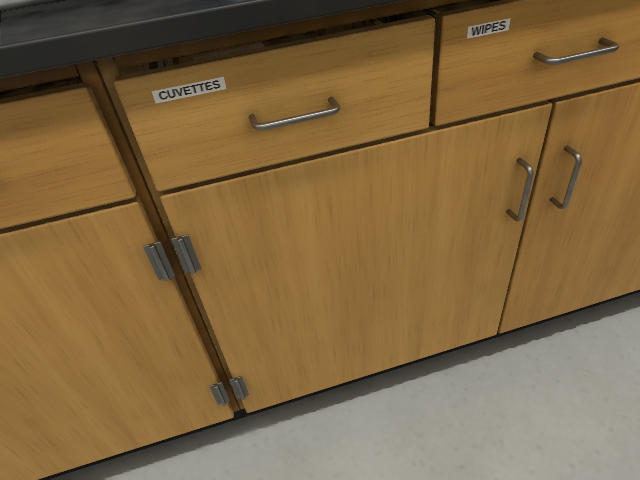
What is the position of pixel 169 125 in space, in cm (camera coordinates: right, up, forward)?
(-17.4, 13.2, 52.8)

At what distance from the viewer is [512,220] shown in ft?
2.614

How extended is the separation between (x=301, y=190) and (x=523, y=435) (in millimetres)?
757

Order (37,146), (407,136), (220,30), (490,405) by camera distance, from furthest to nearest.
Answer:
1. (490,405)
2. (407,136)
3. (37,146)
4. (220,30)

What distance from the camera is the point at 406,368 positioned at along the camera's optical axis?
1.133m

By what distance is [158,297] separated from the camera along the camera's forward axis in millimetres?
682

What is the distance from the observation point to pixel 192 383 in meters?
0.827

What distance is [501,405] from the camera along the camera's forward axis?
40.80 inches

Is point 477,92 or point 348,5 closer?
point 348,5

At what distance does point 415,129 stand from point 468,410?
707mm

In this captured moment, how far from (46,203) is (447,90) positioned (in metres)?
0.521

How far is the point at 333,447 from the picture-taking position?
1.003 m

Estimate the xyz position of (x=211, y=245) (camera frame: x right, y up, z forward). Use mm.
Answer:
(-154, -8, 650)

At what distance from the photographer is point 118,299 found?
2.175ft

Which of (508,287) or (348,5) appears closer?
(348,5)

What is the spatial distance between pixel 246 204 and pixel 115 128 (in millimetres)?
184

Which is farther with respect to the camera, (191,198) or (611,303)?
(611,303)

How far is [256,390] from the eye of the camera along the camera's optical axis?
2.936ft

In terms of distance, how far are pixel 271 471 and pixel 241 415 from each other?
0.148m

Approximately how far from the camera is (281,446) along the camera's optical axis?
3.333 ft

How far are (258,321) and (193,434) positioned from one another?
462 millimetres

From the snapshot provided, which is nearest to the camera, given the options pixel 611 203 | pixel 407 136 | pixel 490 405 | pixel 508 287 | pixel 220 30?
pixel 220 30

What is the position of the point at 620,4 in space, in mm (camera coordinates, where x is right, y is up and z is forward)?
(392, 307, 595)
